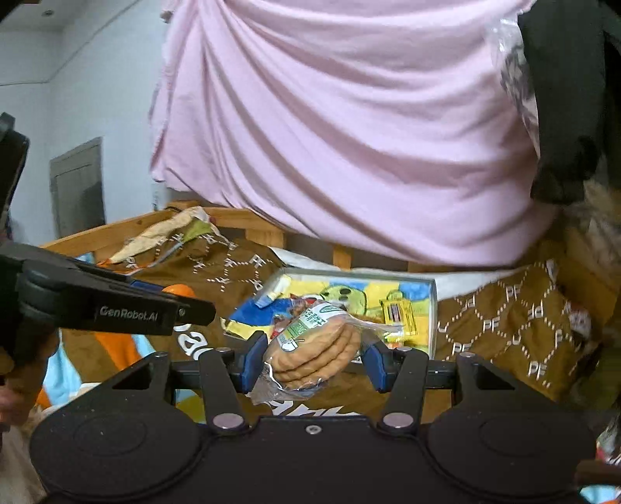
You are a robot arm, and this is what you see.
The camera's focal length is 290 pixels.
Operator: i need the depth for the spot at x=380, y=149
[1] 130.2cm
[2] 28.0cm
[3] 60.4cm
[4] 280.9cm
Robot: 3
Operator: Check which of the spot at x=370, y=227 and the spot at x=514, y=397 is farther from the camera.
[1] the spot at x=514, y=397
[2] the spot at x=370, y=227
Robot: 2
Operator: i need the depth for the spot at x=198, y=295
[1] 13.9cm
[2] 55.5cm
[3] 110.7cm
[4] 27.8cm
Robot: 2
Operator: Give the depth of the spot at x=458, y=264 relative to the camera.
[1] 40.4cm
[2] 27.9cm
[3] 58.5cm
Robot: 3
Operator: Compared with the spot at x=104, y=297, is the spot at x=498, y=477 closer to the camera?
[1] Yes
[2] No
Robot: 1
